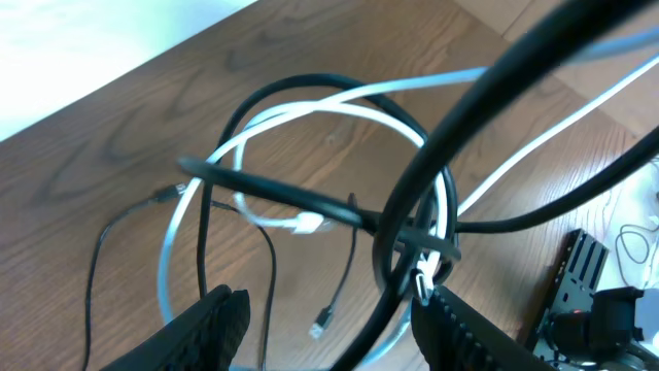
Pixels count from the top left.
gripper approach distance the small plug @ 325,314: 10.1 in
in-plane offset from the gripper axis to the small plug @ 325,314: left by 0.3 in and down by 11.1 in
